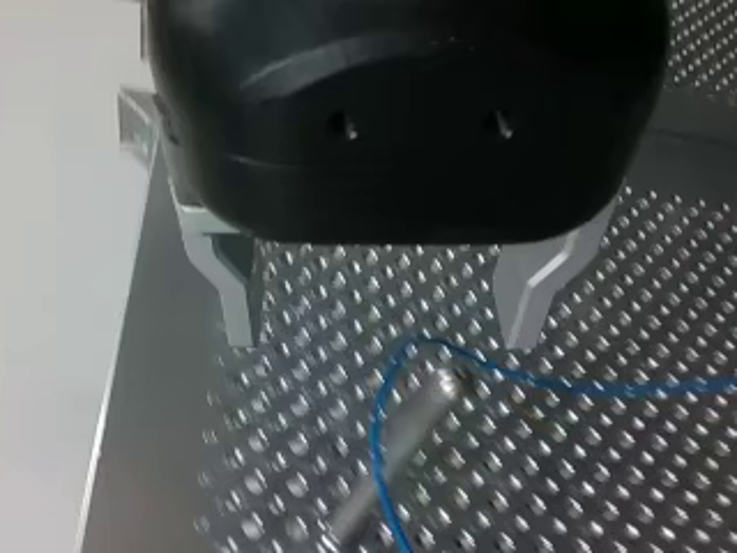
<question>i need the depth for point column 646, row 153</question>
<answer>Around 54.1 cm.</answer>
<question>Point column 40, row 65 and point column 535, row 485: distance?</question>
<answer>Around 40.5 cm.</answer>
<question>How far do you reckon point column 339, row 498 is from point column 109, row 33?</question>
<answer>Around 36.8 cm.</answer>
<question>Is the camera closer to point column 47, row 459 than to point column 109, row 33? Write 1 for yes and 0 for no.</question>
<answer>1</answer>
